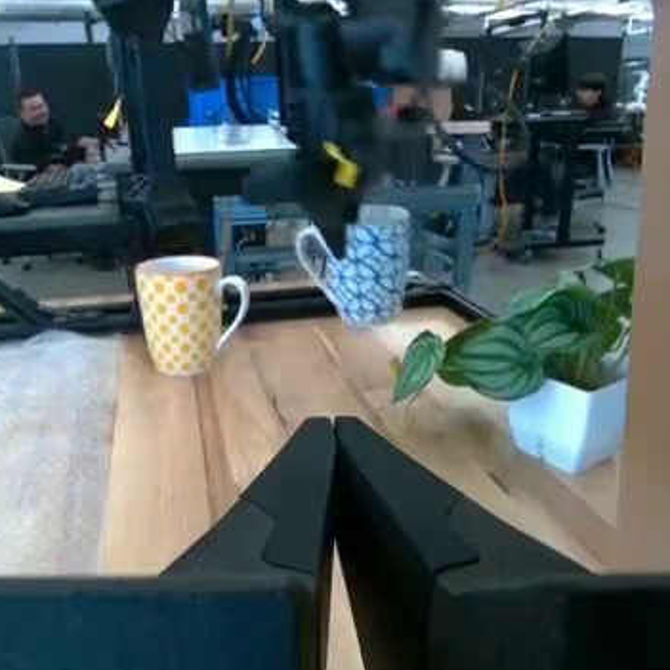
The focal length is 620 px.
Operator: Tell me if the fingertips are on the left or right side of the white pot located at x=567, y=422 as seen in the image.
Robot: left
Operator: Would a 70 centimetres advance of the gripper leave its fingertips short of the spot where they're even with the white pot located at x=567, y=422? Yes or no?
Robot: No
